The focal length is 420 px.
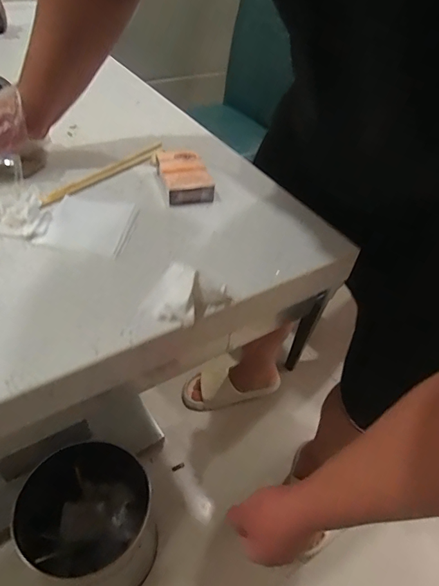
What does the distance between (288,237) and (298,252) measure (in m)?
0.03

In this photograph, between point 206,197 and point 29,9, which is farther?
point 29,9

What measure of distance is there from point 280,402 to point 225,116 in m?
1.07

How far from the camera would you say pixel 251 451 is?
1.08 metres

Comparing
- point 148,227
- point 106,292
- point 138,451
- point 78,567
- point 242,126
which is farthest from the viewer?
point 242,126

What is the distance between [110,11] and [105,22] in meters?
0.01

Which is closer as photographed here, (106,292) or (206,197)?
(106,292)

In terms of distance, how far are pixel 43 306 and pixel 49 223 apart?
0.11m

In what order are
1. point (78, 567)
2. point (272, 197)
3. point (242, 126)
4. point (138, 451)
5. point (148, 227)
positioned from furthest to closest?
point (242, 126) > point (138, 451) > point (78, 567) > point (272, 197) > point (148, 227)

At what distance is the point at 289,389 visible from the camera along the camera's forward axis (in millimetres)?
1227

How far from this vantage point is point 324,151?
1.801ft

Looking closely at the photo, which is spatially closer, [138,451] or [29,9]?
[138,451]

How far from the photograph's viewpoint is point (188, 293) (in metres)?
0.36

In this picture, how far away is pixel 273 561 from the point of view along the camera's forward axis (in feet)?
1.47

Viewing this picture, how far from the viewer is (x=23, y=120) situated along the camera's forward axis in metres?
0.48

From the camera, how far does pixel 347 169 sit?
1.790 feet

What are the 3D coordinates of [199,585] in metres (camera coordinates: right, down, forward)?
(-0.042, 0.618, 0.881)

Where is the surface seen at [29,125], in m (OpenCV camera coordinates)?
(-0.215, -0.190, 0.472)

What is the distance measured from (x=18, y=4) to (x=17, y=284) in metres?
1.06

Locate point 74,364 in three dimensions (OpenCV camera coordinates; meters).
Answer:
(-0.116, 0.057, 0.333)

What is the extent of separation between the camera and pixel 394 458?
32.8cm

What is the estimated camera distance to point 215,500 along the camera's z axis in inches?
39.30

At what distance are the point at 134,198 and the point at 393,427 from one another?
370 millimetres
